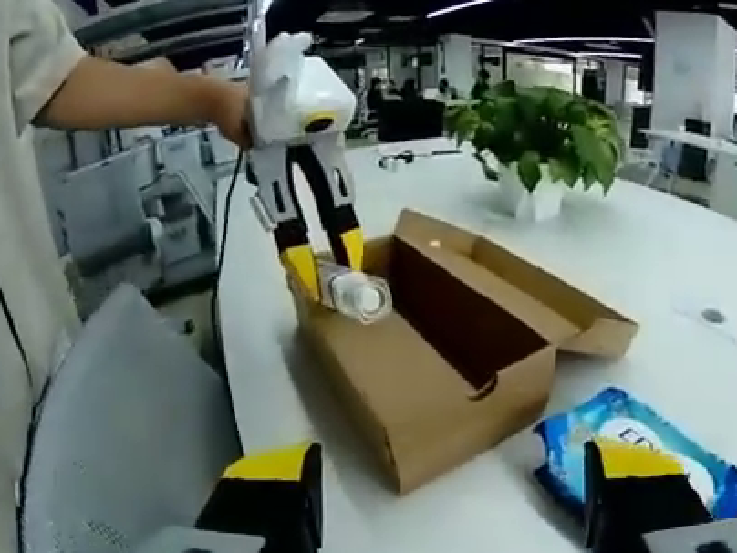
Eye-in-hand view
**Not the pixel distance, the real one: how far is the bottle at column 356, row 291 from the box at column 451, row 351 (inches)? Round it.**
8in

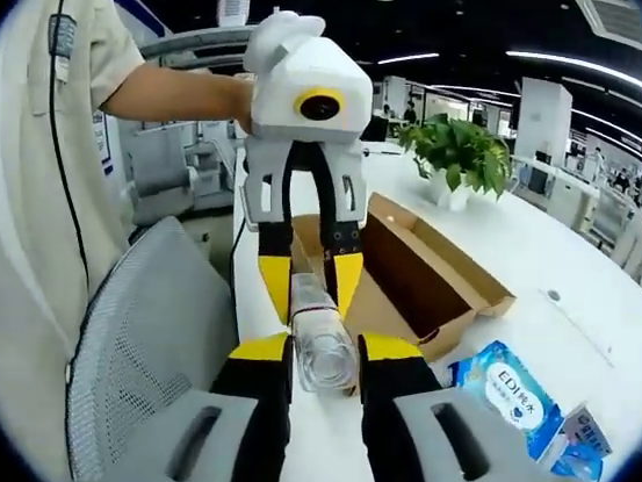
**Not the pixel distance, the real one: how far is the potted plant at column 459, row 159 from the open cardboard shoe box at column 428, row 279 (inches)? Round it.**
18in

